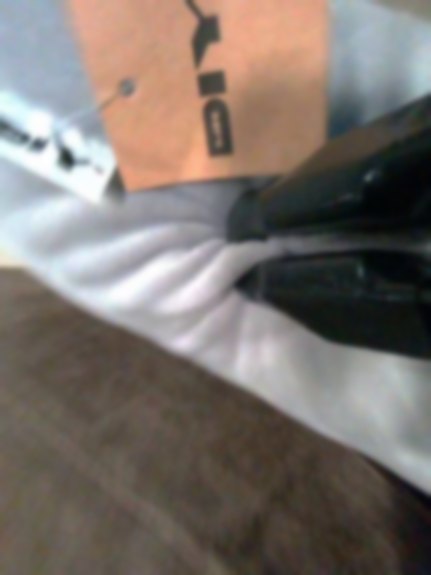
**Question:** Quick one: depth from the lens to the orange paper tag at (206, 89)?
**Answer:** 8.3 cm

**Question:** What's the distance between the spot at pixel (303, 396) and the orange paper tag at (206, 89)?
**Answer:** 9.1 cm

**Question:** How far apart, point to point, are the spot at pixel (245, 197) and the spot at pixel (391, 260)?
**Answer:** 3.2 cm

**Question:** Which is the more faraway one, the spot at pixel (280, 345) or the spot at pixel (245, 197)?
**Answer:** The spot at pixel (280, 345)

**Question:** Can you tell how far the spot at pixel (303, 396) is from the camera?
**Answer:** 11.6 cm

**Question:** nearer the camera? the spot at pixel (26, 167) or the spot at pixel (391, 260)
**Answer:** The spot at pixel (391, 260)

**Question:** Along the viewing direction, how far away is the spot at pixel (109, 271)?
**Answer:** 10.2 cm

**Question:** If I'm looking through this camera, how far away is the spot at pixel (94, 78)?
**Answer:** 8.4 cm

